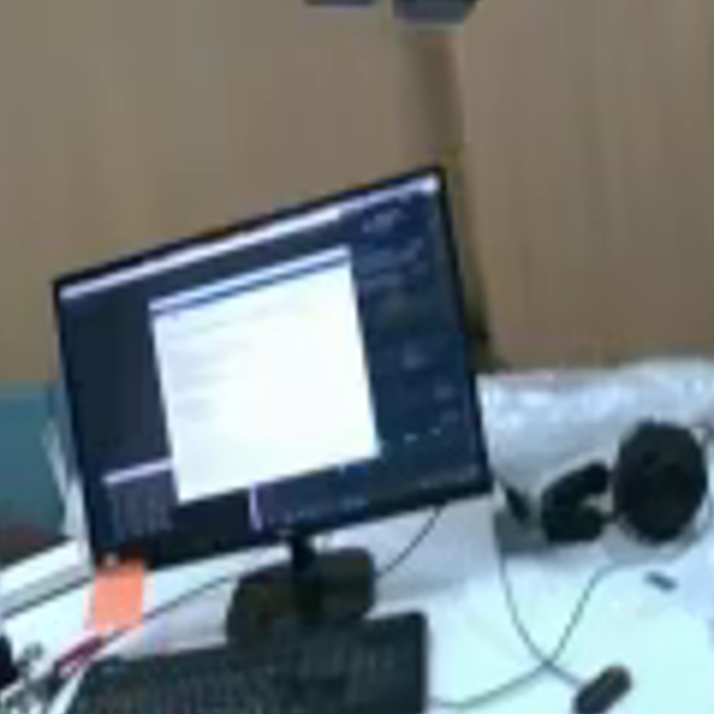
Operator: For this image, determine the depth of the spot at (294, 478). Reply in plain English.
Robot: 1.07 meters.
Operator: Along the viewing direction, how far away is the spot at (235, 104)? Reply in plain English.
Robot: 2.66 meters from the camera.
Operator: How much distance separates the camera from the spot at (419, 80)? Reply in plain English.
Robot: It's roughly 2.71 meters from the lens.
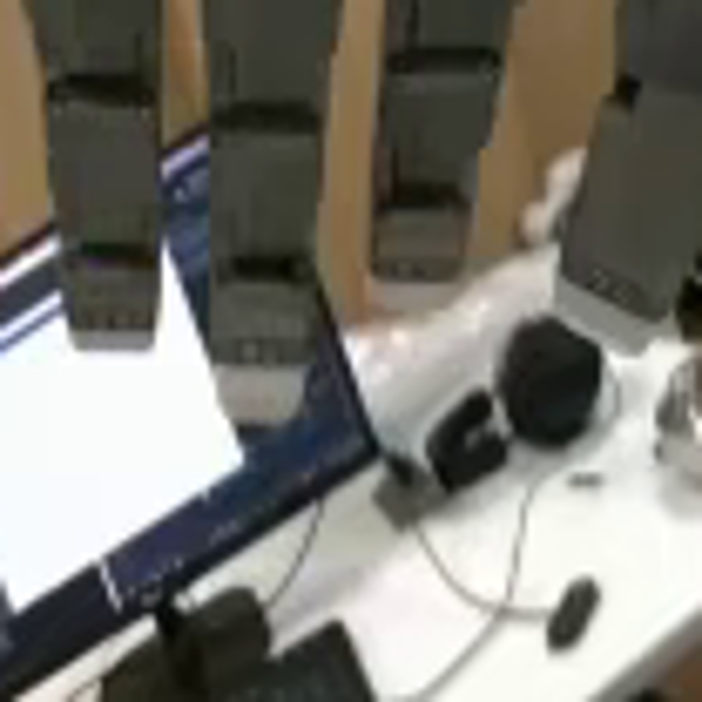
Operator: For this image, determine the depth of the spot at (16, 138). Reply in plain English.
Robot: 2.49 meters.
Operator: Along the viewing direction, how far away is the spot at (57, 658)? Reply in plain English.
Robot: 0.93 meters from the camera.
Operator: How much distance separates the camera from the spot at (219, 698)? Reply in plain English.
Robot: It's roughly 0.89 meters from the lens.
